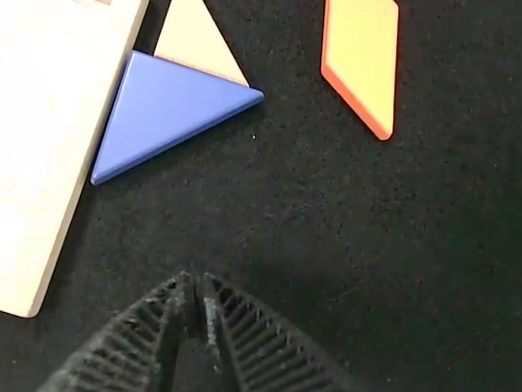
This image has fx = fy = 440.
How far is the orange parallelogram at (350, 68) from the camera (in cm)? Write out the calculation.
Physical size ≈ 2.8 cm
Opposite edges: (320, 67), (395, 71)
Apparent size = √((395 − 320)² + (71 − 67)²) = 75 px
Distance = focal length × physical size ÷ apparent size = 440 × 2.8 ÷ 75 = 16.4 cm
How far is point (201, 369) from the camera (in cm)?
15.5
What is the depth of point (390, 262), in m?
0.16
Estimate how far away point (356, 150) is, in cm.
16.4
